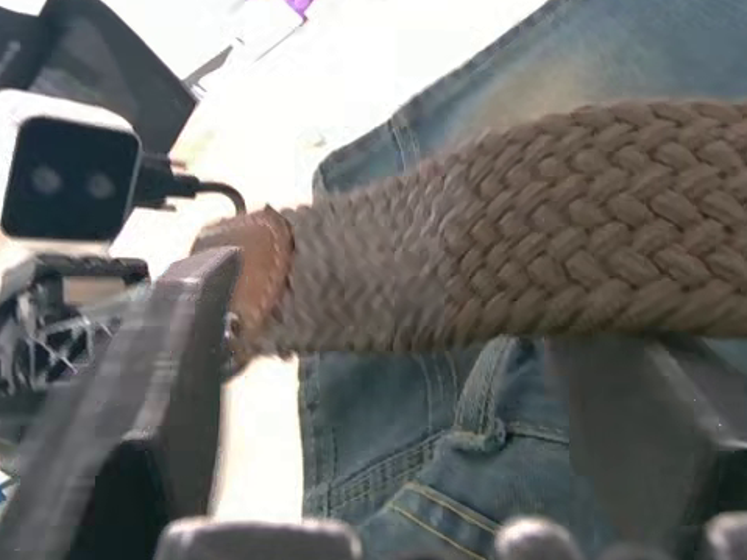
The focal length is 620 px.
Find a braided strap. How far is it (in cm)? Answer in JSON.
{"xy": [580, 217], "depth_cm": 7.7}
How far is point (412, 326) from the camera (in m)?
0.086
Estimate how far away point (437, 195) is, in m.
0.097
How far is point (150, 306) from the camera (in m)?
0.081
